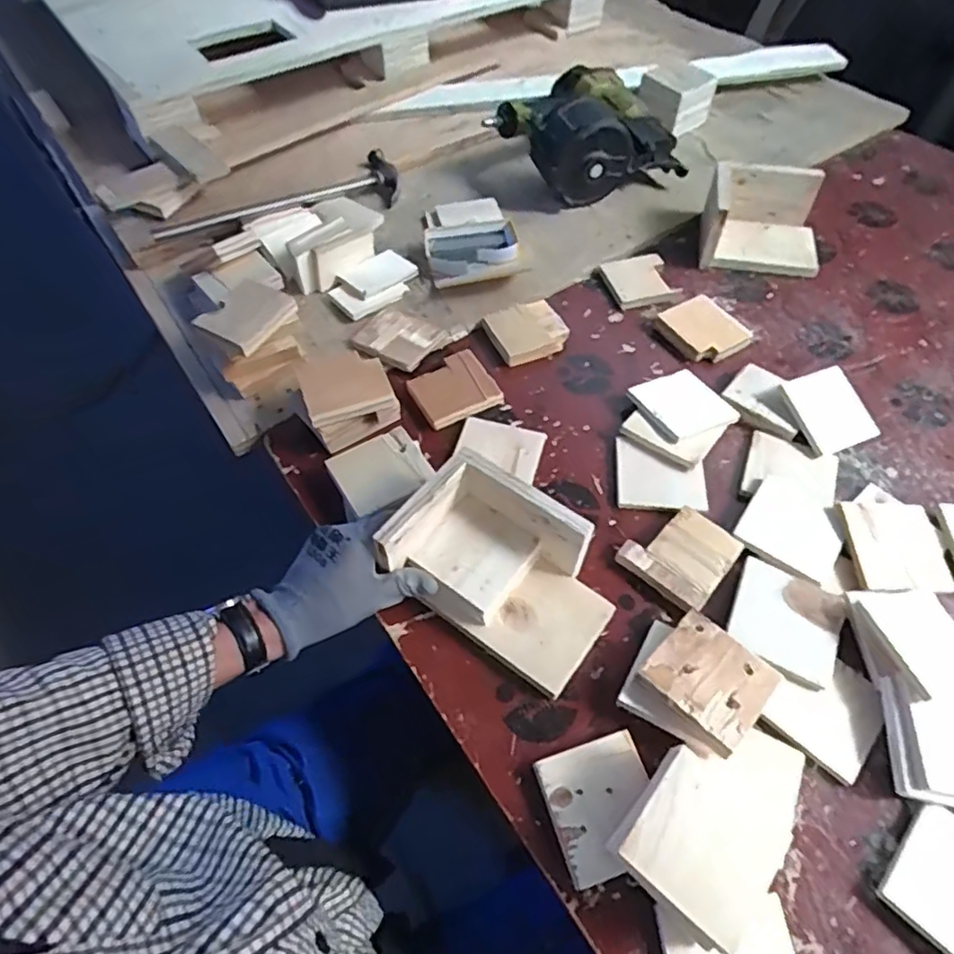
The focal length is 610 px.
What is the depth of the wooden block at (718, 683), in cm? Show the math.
Edge pixels: (661, 643), (757, 721)
Actual span across the view ≈ 10.4 cm
Span in pixels = √((757 - 661)² + (721 - 643)²) = 124 px
Distance = focal length × actual span / span in pixels = 610 × 10.4 / 124 = 51.2 cm
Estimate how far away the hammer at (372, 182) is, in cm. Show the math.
Edge pixels: (151, 229), (397, 196)
Actual span across the view ≈ 36.4 cm
Span in pixels = √((397 - 151)² + (229 - 196)²) = 248 px
Distance = focal length × actual span / span in pixels = 610 × 36.4 / 248 = 89.5 cm
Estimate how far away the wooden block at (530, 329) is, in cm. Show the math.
Edge pixels: (494, 346), (564, 321)
Actual span across the view ≈ 9.5 cm
Span in pixels = √((564 - 494)² + (346 - 321)²) = 74 px
Distance = focal length × actual span / span in pixels = 610 × 9.5 / 74 = 78.3 cm
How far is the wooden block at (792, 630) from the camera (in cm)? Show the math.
Edge pixels: (733, 599), (838, 647)
Actual span across the view ≈ 10.6 cm
Span in pixels = √((838 - 733)² + (647 - 599)²) = 115 px
Distance = focal length × actual span / span in pixels = 610 × 10.6 / 115 = 56.2 cm
